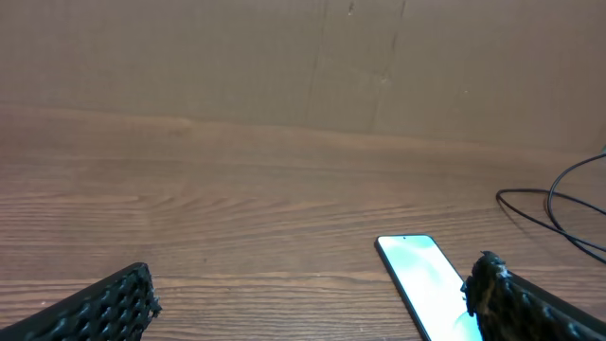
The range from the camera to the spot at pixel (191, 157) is 468 mm.
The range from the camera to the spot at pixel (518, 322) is 74 mm.
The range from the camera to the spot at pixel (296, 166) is 496 mm.
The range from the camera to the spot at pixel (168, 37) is 510 mm.
